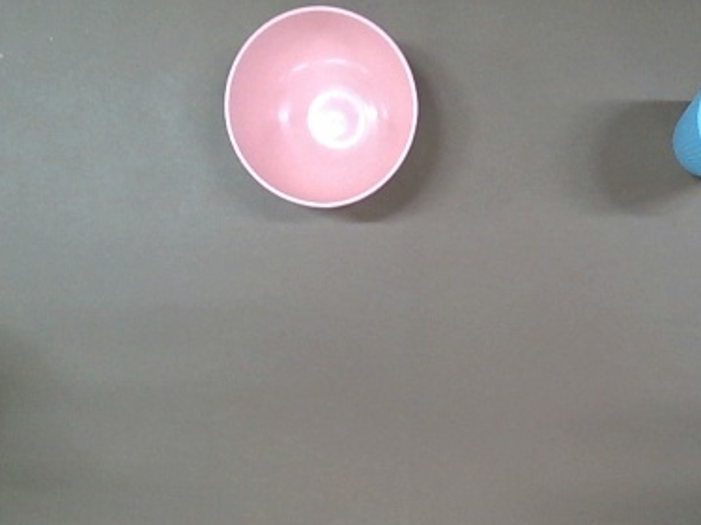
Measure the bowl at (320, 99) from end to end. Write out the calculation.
Actual size ≈ 13.6 cm
Edges: (322, 6), (322, 206)
Apparent size = 206 − 6 = 200 px
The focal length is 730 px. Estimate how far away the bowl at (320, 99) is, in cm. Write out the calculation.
Depth = focal length × actual size / apparent size = 730 × 13.6 / 200 = 49.6 cm
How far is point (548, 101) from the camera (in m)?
0.544
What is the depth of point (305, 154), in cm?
54.2
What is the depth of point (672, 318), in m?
0.563
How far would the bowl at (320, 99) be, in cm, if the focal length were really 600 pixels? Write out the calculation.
Depth = focal length × actual size / apparent size = 600 × 13.6 / 200 = 40.8 cm
